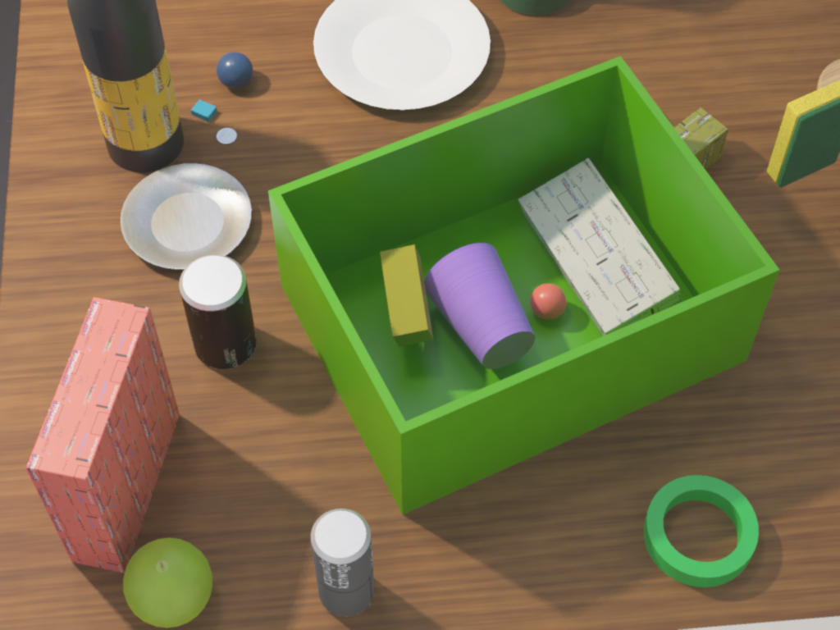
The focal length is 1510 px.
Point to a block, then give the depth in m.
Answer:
(406,295), 1.531 m

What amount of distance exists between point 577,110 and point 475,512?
443 mm

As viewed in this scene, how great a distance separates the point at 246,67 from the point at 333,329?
0.442 meters

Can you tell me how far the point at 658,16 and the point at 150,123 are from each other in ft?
2.081

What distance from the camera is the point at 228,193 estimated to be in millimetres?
1682

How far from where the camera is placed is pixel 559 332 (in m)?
1.595

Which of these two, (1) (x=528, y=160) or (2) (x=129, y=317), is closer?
(2) (x=129, y=317)

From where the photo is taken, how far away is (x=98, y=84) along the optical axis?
5.233ft

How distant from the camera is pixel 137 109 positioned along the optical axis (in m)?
1.620

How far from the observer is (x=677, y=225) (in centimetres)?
158.9

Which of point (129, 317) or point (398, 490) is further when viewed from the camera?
point (398, 490)

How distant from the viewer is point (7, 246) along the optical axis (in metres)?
1.657

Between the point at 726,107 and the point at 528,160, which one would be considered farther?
the point at 726,107

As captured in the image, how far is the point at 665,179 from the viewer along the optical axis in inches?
61.85

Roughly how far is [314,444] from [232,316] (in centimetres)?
15.5

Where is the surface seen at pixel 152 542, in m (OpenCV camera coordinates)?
(-0.249, 0.211, 1.402)

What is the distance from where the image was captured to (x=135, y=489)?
1.435 metres

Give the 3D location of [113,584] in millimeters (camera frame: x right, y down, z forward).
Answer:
(-293, 258, 1446)
